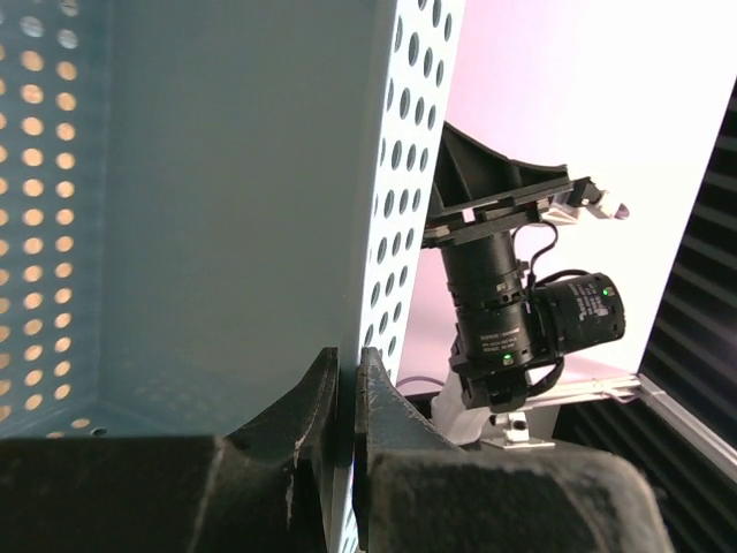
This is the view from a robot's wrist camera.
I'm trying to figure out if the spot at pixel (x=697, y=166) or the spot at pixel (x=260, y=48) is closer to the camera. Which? spot at pixel (x=260, y=48)
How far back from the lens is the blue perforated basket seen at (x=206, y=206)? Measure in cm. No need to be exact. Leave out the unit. 22
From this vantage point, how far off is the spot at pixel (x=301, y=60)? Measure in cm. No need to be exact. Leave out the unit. 19
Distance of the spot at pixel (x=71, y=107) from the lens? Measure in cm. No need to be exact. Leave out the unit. 21
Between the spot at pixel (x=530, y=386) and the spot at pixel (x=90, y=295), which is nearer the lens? spot at pixel (x=90, y=295)
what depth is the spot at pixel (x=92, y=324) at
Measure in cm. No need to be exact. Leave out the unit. 25
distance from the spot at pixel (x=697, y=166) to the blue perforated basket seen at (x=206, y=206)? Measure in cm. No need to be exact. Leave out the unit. 91
